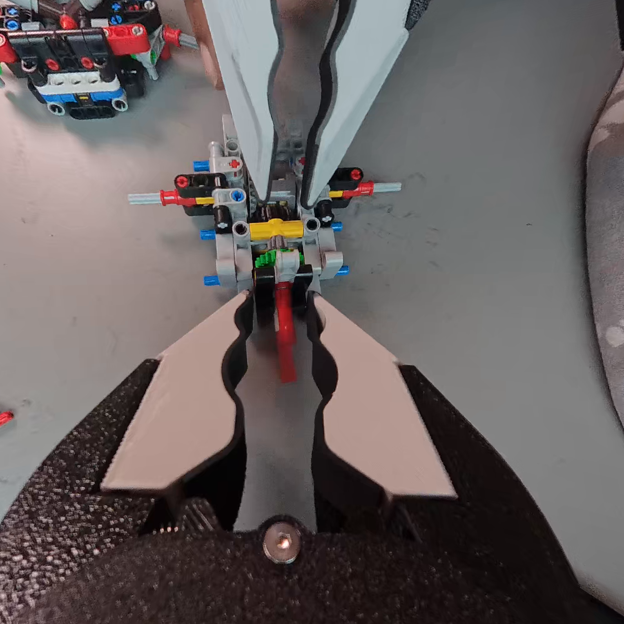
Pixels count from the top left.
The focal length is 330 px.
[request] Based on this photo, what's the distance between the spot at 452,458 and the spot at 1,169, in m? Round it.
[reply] 0.24 metres.
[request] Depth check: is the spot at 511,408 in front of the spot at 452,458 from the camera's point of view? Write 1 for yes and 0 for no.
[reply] 0
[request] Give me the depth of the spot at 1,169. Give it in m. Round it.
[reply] 0.16 metres.
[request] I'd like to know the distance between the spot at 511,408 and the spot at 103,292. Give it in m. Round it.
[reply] 0.21 metres.
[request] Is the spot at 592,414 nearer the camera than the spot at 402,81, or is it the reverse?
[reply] The spot at 592,414.
